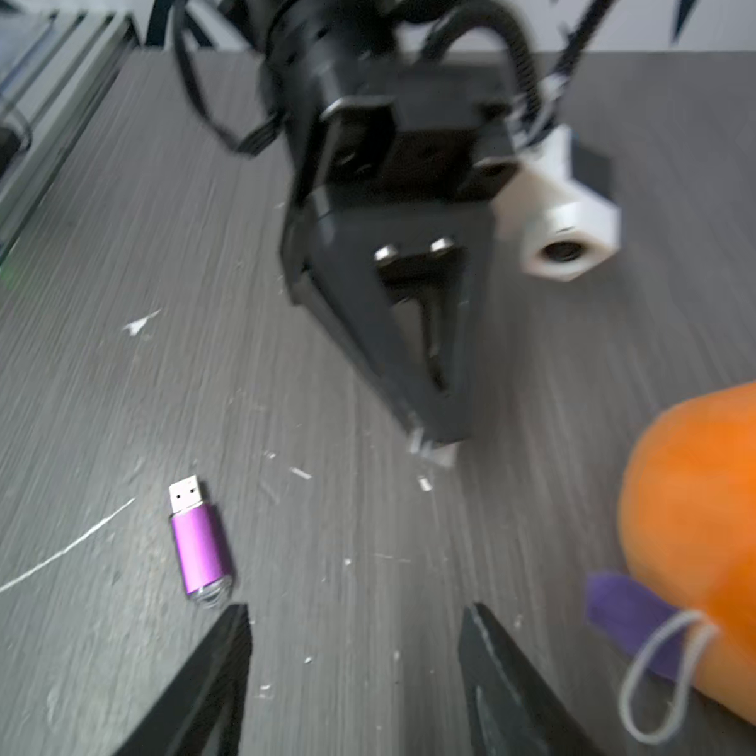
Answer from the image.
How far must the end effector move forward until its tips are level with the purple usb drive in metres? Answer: Looking down the gripper's axis, the fingertips are behind the purple usb drive by 0.074 m.
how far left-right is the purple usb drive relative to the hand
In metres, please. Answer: The side-to-side move that centers the gripper on the purple usb drive is 0.073 m left.
